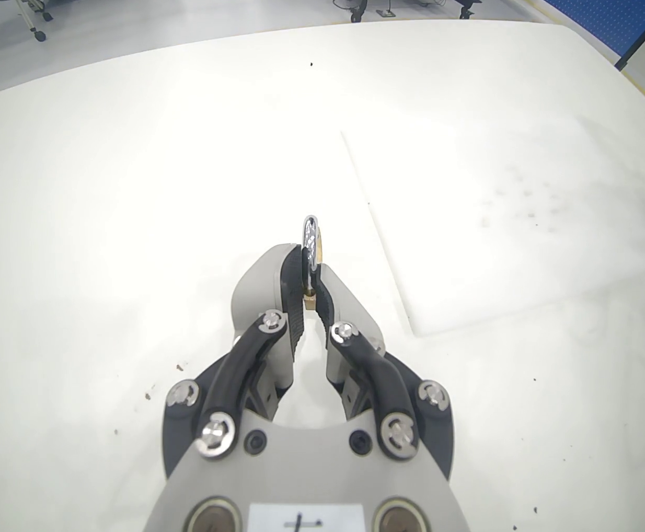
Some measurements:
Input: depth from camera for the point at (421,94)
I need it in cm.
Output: Roughly 27.5cm from the viewpoint.
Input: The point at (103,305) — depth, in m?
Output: Its depth is about 0.158m.
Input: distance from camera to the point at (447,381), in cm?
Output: Roughly 16.9cm from the viewpoint.
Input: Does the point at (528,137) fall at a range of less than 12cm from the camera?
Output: No.
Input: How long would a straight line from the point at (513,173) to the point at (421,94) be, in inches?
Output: About 5.1in apart.
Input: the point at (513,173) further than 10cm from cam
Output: Yes.
